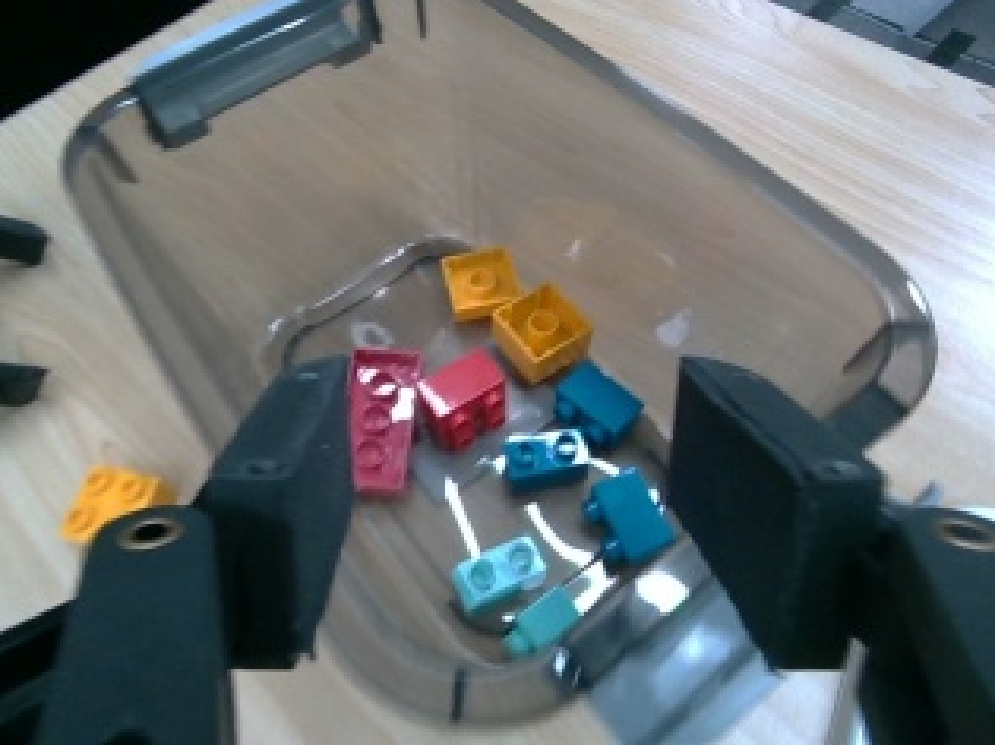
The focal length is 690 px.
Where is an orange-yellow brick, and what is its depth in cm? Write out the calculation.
Pixel: (121, 490)
Endpoints: (67, 514), (151, 477)
Span in the image = √((151 − 67)² + (514 − 477)²) = 92 px
Real span ≈ 3.5 cm
Depth = focal length × real span / span in the image = 690 × 3.5 / 92 = 26.2 cm
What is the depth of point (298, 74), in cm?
27.0
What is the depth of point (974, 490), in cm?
26.9
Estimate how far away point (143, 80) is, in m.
0.243
